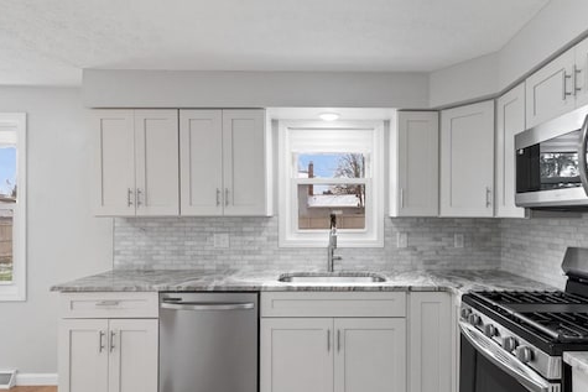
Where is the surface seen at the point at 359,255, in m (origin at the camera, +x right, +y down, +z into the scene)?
(0.53, 0.48, 3.59)

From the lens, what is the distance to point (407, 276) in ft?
10.6

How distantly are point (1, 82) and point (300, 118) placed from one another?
2.32 m

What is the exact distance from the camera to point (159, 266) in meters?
3.67

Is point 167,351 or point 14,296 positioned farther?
point 14,296

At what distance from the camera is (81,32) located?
2.68 m

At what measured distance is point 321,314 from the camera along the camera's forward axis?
2849 millimetres

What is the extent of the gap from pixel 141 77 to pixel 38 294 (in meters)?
1.98

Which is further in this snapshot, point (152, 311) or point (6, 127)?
point (6, 127)

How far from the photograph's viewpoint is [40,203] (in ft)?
12.6

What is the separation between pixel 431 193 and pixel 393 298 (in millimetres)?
863

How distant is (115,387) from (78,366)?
276 mm

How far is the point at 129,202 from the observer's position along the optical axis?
3.34 meters

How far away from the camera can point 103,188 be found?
11.1 feet

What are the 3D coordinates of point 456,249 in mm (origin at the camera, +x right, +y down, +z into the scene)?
(1297, 425, 3491)

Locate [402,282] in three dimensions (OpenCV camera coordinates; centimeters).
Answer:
(73, 58, 293)

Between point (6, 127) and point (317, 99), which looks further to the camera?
point (6, 127)

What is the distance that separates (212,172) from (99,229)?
3.86 feet

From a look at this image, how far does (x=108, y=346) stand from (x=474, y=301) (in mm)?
2264

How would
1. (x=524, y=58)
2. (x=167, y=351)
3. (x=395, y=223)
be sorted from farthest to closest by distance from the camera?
(x=395, y=223)
(x=167, y=351)
(x=524, y=58)

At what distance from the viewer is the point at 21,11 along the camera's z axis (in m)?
2.44

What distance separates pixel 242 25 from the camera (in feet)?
8.16

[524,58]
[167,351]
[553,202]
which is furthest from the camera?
[167,351]
